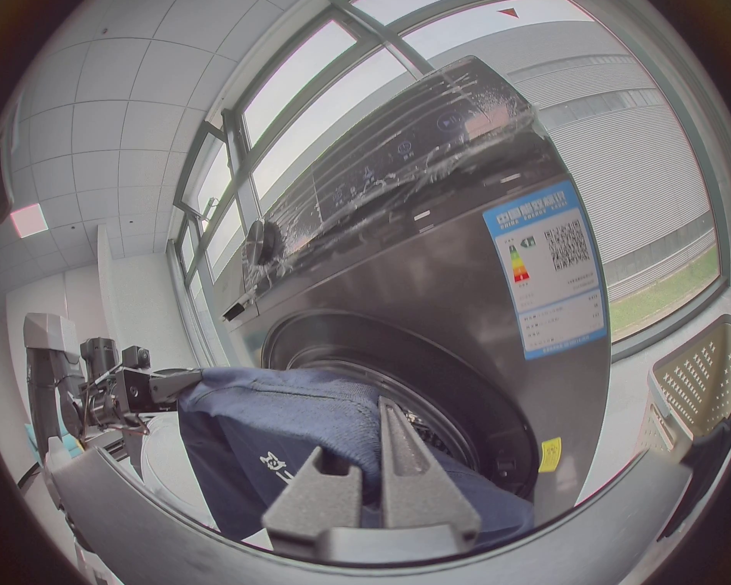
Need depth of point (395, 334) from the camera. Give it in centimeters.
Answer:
It's roughly 17.3 centimeters from the lens.
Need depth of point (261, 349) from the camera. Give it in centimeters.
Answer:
It's roughly 31.4 centimeters from the lens.
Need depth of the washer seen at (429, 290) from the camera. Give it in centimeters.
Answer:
It's roughly 14.5 centimeters from the lens.
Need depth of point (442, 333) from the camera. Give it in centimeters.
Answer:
It's roughly 14.8 centimeters from the lens.
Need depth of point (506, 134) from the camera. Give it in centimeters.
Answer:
It's roughly 8.6 centimeters from the lens.
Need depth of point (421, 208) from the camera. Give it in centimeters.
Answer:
It's roughly 13.2 centimeters from the lens.
